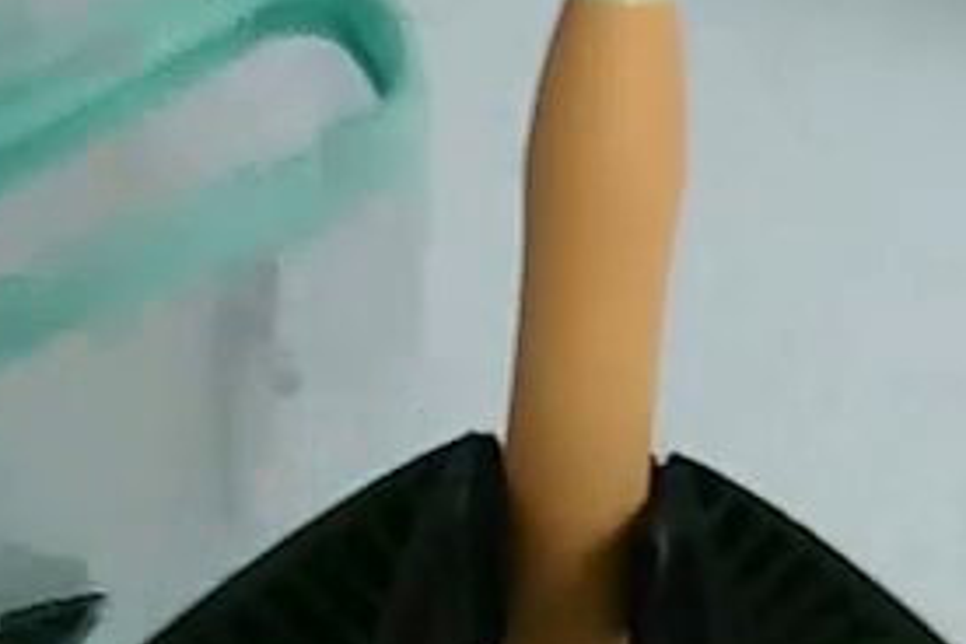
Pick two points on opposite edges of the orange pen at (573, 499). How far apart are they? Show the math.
Real span ≈ 1.1 cm
Edges: (510, 495), (643, 505)
Span in the image = sqrt((643 - 510)^2 + (505 - 495)^2) = 133 px
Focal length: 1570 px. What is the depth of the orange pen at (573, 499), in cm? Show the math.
Depth = focal length * real span / span in the image = 1570 * 1.1 / 133 = 13.0 cm
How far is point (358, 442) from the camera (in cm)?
35.3
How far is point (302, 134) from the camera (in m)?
0.374
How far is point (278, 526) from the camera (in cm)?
34.5
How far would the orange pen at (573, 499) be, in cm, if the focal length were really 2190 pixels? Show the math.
Depth = focal length * real span / span in the image = 2190 * 1.1 / 133 = 18.1 cm
